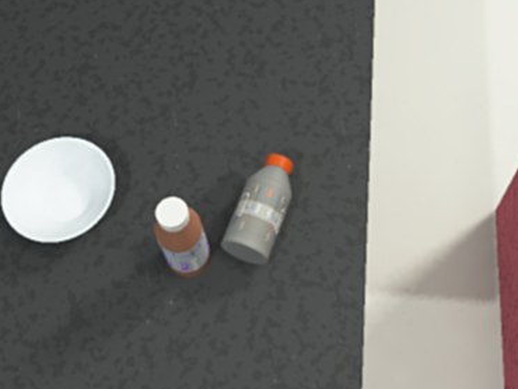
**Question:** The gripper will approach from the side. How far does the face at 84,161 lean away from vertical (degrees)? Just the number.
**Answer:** 49

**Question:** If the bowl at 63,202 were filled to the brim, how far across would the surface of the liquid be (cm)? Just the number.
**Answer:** 12.3

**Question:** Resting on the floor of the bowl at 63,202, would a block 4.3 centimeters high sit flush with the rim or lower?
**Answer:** No

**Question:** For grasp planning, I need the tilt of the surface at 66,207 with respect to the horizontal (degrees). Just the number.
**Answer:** 0

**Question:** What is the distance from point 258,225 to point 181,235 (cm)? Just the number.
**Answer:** 9.1

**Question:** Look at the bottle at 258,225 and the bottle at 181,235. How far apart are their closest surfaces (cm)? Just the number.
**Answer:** 1.4

